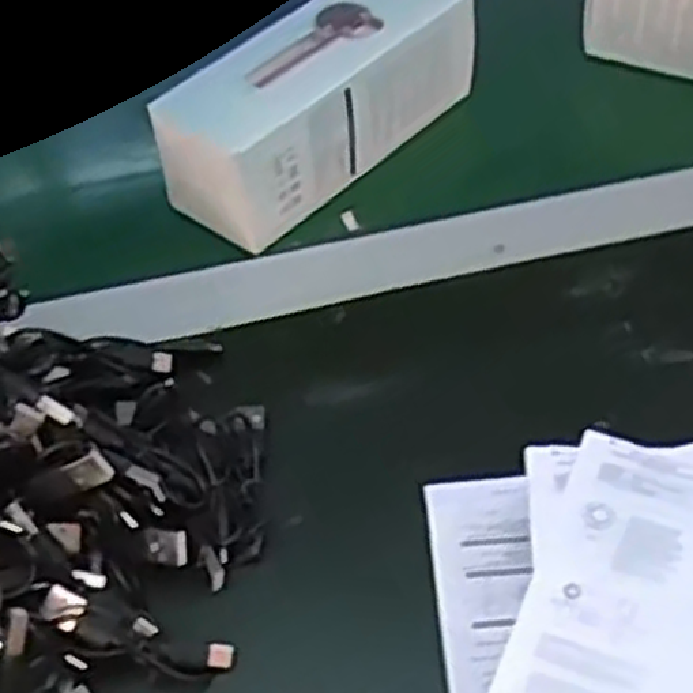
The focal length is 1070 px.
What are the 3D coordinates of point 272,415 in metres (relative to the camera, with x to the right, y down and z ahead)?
(-0.029, 0.028, 0.428)

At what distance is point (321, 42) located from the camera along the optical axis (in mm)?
512

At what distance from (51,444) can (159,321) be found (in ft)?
0.32

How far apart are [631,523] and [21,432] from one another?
20.3cm

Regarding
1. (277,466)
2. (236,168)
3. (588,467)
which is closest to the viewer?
(588,467)

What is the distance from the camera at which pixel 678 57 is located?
1.839 feet

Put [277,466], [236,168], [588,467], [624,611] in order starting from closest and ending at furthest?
[624,611] < [588,467] < [277,466] < [236,168]

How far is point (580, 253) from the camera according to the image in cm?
47.5

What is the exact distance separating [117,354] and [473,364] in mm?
144

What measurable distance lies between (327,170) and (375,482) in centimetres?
17.0

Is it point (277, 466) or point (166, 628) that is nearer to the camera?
point (166, 628)

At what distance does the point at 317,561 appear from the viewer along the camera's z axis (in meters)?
0.39

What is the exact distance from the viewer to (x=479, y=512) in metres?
0.39

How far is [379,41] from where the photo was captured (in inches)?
20.11

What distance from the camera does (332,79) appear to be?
496mm

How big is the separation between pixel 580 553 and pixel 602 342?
12.7 centimetres

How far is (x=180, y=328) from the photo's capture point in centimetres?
45.4

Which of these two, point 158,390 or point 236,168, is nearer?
point 158,390

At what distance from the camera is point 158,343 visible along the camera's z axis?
1.461 feet

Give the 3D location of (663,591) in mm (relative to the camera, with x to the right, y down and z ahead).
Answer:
(99, 77, 330)

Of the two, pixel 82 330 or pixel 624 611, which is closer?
pixel 624 611

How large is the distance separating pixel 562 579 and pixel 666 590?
3.2cm

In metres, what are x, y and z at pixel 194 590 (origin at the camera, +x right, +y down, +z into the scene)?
(-0.055, 0.087, 0.380)
